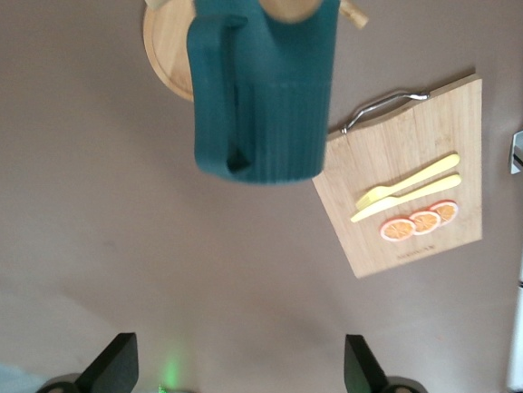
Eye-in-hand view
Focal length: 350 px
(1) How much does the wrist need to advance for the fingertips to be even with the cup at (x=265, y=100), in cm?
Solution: Approximately 2.1 cm.
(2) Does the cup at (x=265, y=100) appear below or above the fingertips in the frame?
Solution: In the frame, the cup at (x=265, y=100) is above the fingertips.
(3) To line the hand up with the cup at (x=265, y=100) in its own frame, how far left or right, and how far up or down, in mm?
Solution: You'd move 11 mm right and 121 mm up.
